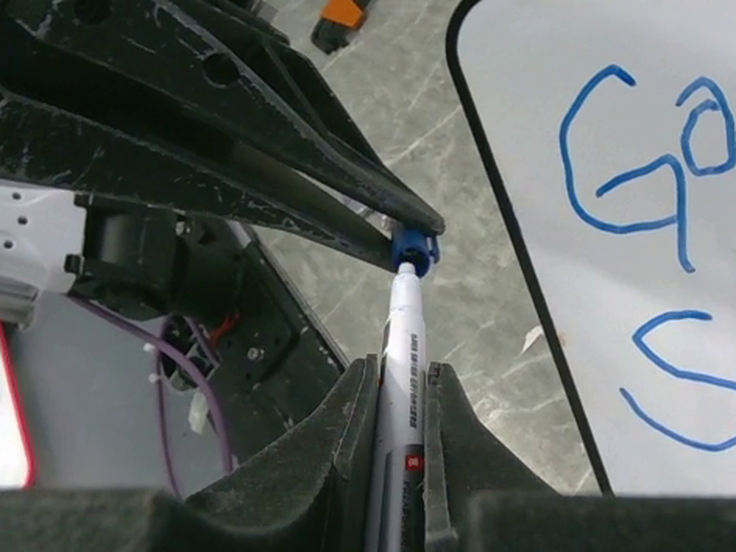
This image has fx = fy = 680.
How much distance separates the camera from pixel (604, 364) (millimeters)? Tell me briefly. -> Pixel (604, 364) is at a depth of 292mm.
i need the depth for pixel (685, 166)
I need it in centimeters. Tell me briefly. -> The depth of pixel (685, 166) is 25.2cm.
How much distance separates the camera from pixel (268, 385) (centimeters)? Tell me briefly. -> Seen from the camera, pixel (268, 385) lies at a depth of 55.0cm.
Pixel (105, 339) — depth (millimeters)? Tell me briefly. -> From the viewpoint of this photo, pixel (105, 339) is 718mm away.
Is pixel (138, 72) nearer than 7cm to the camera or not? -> No.
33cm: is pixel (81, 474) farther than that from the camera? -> Yes.
